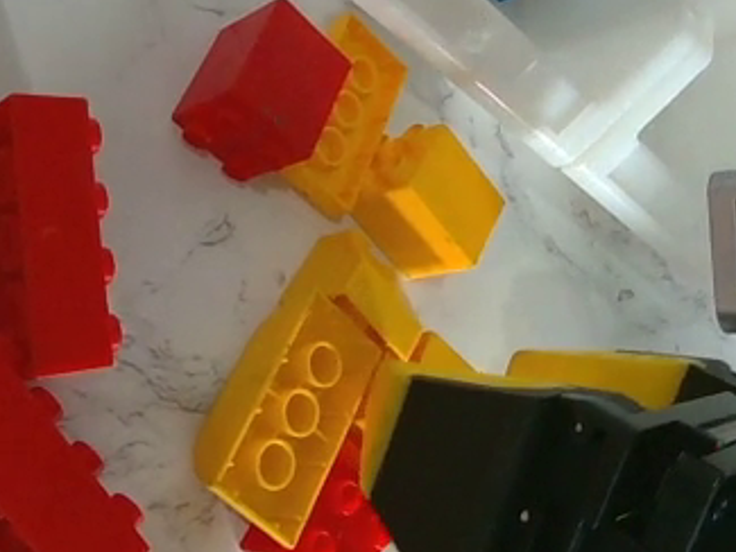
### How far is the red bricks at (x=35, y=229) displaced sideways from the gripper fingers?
2.5 inches to the left

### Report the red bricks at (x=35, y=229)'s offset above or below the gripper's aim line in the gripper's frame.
1.3 inches down

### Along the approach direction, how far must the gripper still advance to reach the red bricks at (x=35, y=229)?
3.7 inches

